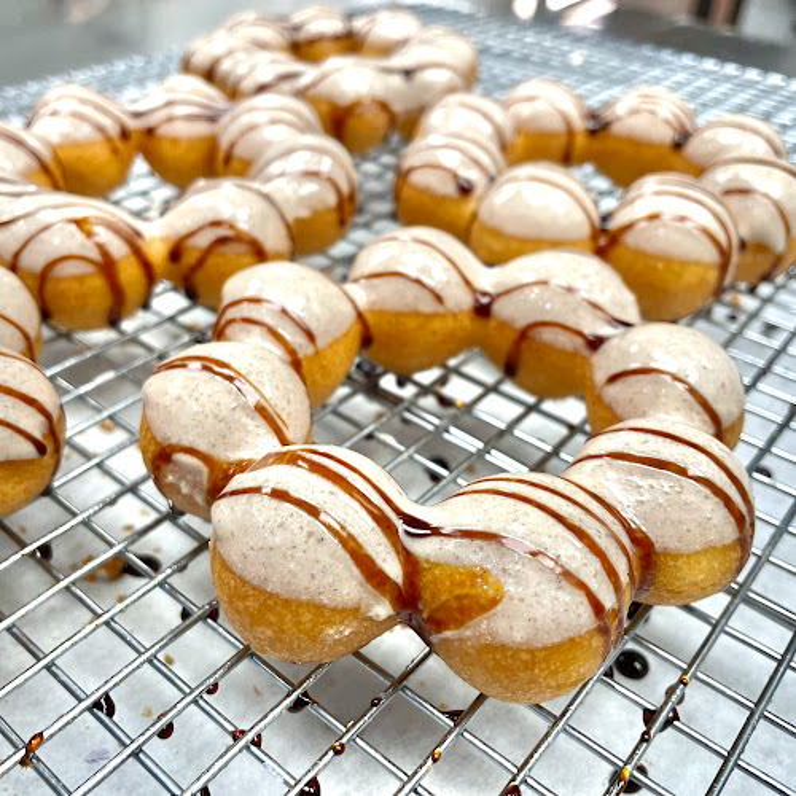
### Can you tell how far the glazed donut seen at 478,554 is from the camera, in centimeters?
I'd estimate 19.2 cm.

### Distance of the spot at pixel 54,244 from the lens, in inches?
10.2 in.

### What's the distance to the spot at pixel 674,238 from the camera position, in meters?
0.278 m.

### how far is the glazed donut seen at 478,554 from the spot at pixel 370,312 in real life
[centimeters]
approx 8.0 cm

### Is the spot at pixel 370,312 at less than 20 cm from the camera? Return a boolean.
False

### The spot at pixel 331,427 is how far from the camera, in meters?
Maybe 0.268 m.

